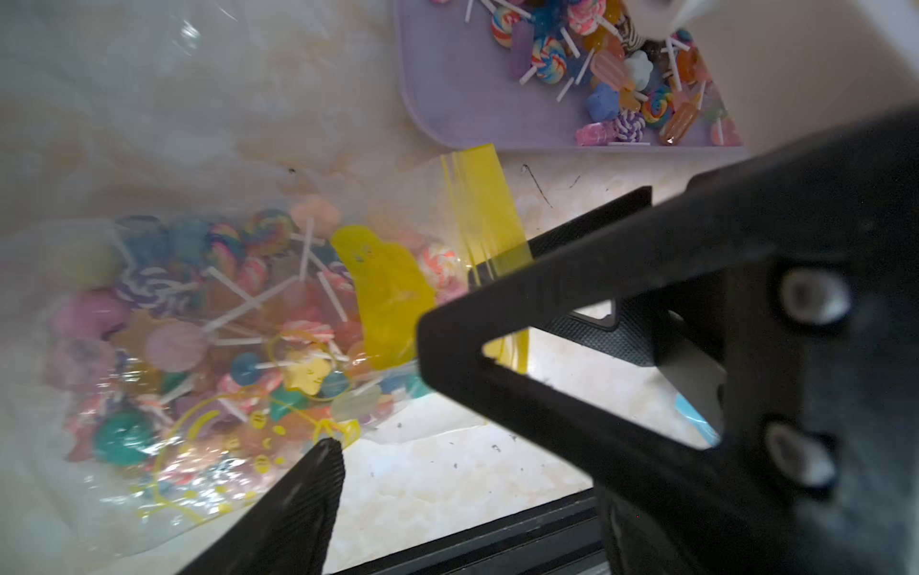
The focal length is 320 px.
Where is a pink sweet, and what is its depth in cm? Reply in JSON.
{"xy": [91, 314], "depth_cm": 14.5}
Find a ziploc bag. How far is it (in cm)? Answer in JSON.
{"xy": [208, 338], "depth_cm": 15.4}
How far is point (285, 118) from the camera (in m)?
0.174
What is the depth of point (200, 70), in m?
0.161
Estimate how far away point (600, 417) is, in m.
0.060
